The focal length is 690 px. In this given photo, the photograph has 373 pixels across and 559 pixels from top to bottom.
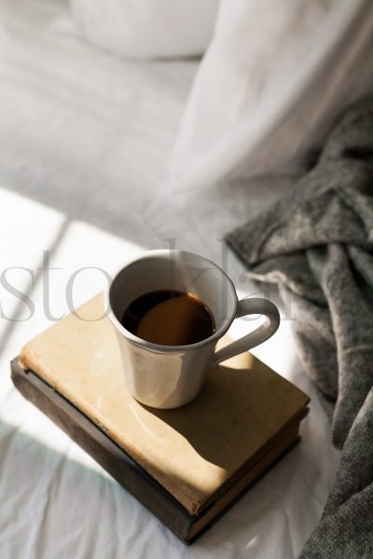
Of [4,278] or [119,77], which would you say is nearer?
[4,278]

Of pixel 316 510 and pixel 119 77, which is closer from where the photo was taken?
pixel 316 510

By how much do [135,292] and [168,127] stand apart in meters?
0.47

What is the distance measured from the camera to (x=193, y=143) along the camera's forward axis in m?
0.84

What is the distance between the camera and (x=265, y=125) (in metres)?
0.81

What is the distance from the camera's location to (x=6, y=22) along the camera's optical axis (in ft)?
3.56

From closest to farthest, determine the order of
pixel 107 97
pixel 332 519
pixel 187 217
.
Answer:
pixel 332 519 → pixel 187 217 → pixel 107 97

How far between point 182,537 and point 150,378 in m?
0.13

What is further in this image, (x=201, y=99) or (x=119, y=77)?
(x=119, y=77)

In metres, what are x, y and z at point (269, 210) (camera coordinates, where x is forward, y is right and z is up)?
(0.78, 0.09, 0.08)

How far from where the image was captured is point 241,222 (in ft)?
2.68

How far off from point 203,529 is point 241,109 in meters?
0.49

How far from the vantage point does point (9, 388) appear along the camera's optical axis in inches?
24.2

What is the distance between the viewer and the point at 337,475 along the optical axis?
53 cm

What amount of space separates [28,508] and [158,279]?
21 centimetres

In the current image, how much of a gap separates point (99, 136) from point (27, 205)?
0.17 metres

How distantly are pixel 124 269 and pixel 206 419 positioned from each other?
5.3 inches

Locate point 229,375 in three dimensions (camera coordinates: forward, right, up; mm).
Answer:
(568, 36, -80)

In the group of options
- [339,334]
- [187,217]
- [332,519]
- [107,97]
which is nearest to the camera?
[332,519]

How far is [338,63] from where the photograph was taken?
0.80 metres

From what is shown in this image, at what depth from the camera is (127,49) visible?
103 cm

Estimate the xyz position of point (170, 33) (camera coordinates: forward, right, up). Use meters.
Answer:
(1.00, -0.02, 0.36)

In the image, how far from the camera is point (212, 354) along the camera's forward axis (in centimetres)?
51
